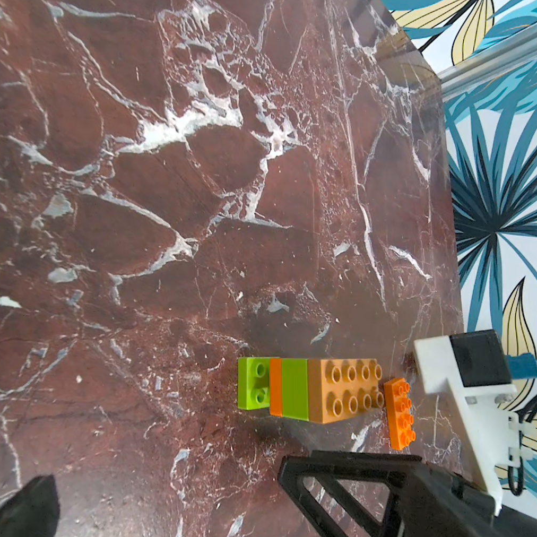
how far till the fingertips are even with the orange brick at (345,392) Around 96 millimeters forward.
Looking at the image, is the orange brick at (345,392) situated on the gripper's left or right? Going by the photo, right.
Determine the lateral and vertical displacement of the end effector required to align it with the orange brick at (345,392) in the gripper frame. It's 67 millimeters right and 56 millimeters down.
